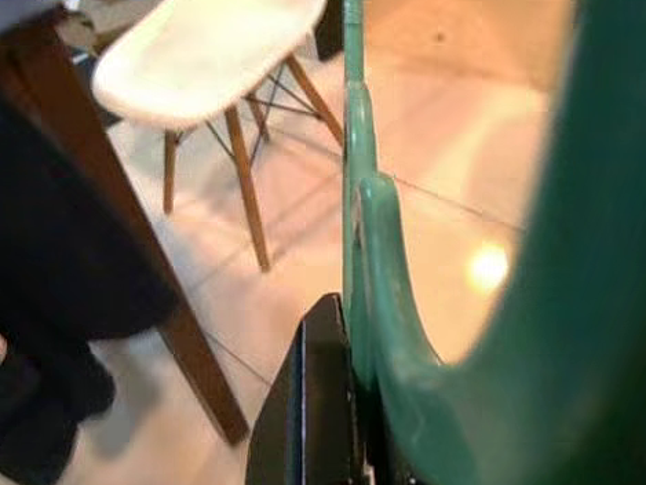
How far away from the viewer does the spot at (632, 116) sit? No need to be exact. 8 cm.
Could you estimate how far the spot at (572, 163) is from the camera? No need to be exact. 8 cm.
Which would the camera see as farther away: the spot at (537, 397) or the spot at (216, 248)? The spot at (216, 248).
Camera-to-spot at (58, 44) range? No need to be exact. 42 cm.
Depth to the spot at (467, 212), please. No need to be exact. 112 cm.
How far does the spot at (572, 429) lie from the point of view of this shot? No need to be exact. 7 cm.
